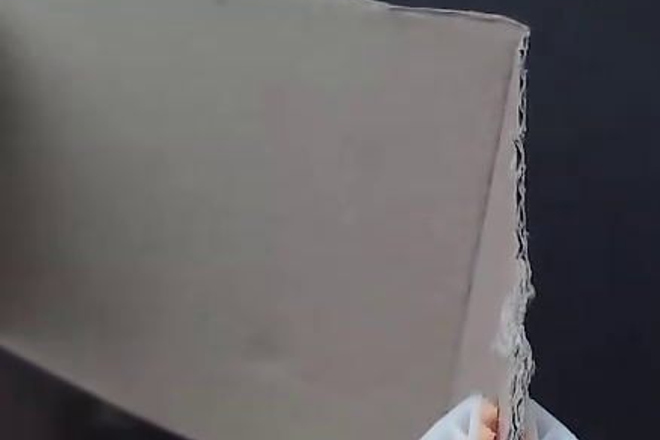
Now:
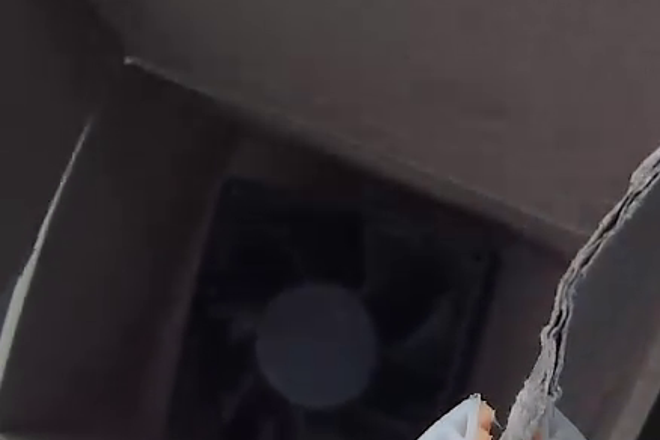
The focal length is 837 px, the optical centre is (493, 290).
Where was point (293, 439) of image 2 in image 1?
out of view
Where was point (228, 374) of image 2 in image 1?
out of view
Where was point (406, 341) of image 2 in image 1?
out of view
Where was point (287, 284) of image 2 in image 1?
out of view
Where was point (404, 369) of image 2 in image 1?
out of view
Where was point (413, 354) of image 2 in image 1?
out of view
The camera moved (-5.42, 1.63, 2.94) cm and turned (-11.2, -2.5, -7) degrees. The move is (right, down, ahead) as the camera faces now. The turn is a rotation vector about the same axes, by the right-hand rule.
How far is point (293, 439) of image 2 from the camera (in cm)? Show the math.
Same point in image 1: out of view, so can't triangulate
Depth by eye ≈ 26.6 cm
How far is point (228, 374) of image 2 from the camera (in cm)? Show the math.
Same point in image 1: out of view, so can't triangulate
Depth by eye ≈ 27.1 cm
